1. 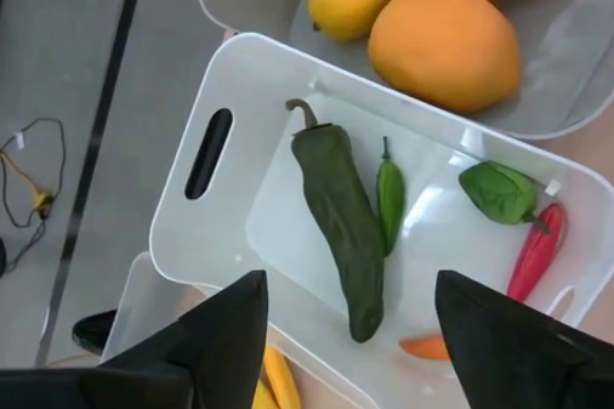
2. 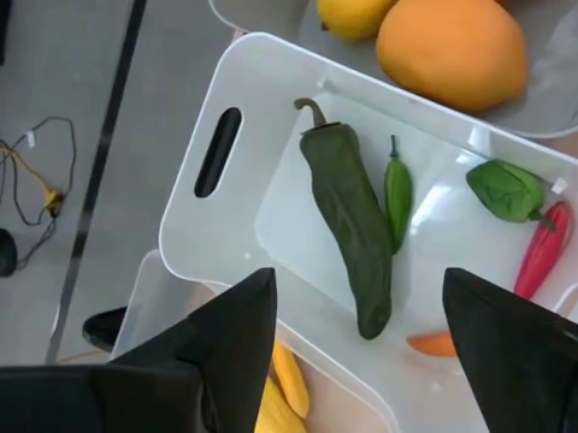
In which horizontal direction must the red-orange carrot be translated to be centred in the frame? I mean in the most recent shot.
left

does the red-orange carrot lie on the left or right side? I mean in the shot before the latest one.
right

